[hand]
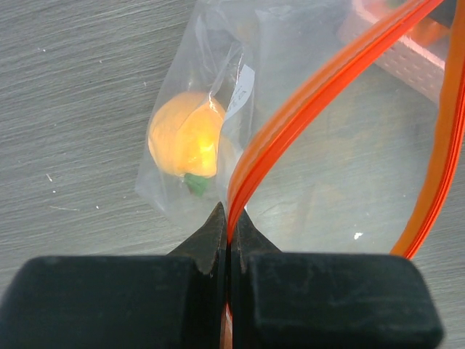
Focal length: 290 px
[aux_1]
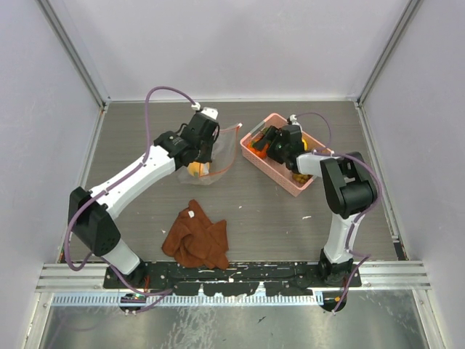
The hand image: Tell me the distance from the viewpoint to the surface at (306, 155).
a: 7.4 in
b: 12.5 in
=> b: 12.5 in
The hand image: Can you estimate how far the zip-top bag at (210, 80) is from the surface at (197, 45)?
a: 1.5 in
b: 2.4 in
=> a: 1.5 in
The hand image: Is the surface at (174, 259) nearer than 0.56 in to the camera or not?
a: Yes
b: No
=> b: No
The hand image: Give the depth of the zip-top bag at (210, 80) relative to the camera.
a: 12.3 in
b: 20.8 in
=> a: 12.3 in
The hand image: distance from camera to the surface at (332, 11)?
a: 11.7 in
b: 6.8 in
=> a: 11.7 in
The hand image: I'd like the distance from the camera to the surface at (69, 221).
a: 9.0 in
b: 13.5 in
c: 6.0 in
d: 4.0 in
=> b: 13.5 in
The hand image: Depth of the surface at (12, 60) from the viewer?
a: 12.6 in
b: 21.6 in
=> a: 12.6 in
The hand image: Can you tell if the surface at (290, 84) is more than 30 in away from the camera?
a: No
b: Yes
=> a: No
